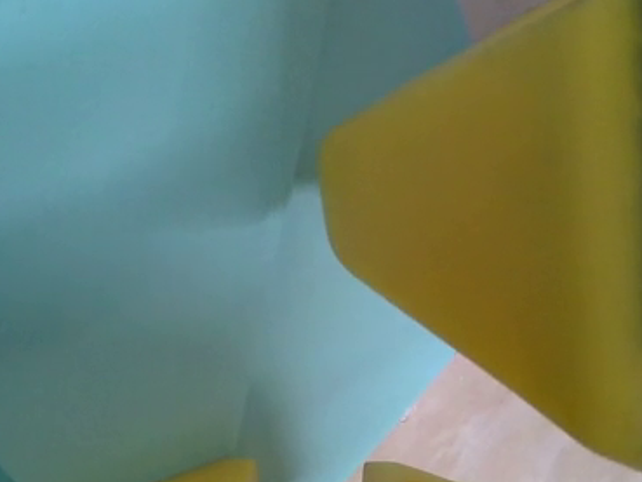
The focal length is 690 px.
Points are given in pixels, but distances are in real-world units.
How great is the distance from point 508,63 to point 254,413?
6.3cm

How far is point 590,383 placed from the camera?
0.152ft

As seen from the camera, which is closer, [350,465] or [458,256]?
[458,256]

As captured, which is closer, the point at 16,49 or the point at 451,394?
the point at 16,49

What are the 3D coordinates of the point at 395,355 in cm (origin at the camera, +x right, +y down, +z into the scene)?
(1.2, 1.9, 11.4)

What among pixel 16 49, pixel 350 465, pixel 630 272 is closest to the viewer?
pixel 630 272

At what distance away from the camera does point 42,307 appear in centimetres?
7.4

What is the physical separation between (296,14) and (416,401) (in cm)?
6.7

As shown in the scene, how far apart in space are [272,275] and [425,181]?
0.038 m

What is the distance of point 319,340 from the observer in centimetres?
10.2

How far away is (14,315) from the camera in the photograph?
0.072 metres

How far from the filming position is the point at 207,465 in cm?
8.8

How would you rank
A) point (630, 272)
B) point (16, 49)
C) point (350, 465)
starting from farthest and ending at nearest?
point (350, 465)
point (16, 49)
point (630, 272)

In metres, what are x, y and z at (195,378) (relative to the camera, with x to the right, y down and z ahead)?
(-0.016, 0.018, 0.088)

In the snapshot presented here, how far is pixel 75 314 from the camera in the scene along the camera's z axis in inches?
3.01

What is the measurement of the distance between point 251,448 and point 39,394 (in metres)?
0.032

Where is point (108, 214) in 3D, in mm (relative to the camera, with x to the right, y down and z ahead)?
(-24, -3, 78)

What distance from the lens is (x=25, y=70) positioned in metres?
0.069

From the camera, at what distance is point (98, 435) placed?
0.080 metres

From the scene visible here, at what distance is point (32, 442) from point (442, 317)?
48mm

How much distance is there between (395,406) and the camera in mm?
115

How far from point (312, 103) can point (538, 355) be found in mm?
55

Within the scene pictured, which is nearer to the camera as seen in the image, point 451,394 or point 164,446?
point 164,446
